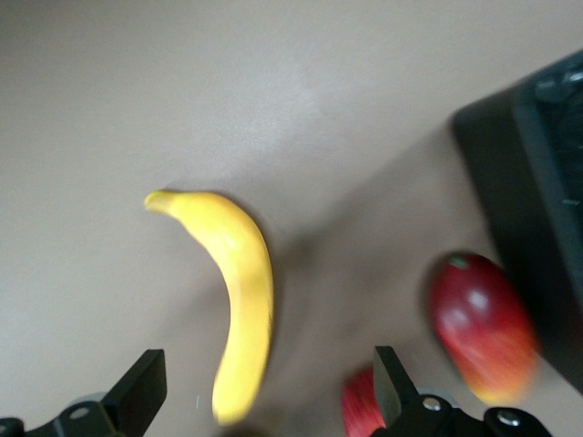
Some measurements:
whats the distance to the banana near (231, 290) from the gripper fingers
4.0 inches

